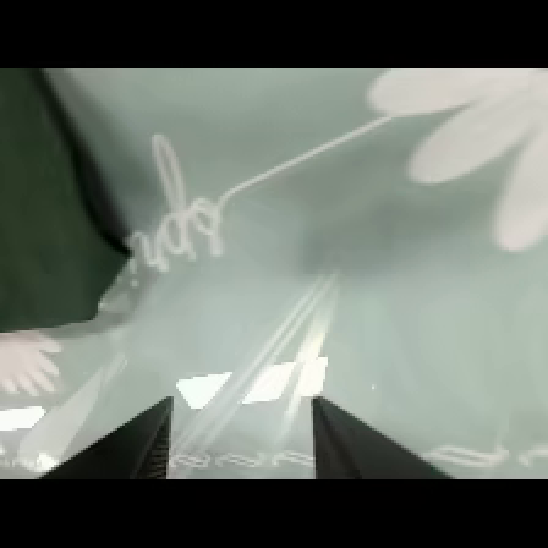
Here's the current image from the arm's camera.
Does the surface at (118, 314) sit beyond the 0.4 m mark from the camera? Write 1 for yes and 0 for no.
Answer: 0
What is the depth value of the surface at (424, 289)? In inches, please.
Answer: 7.4 in
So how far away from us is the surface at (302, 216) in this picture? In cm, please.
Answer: 19.5 cm
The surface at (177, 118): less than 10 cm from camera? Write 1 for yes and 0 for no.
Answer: 0
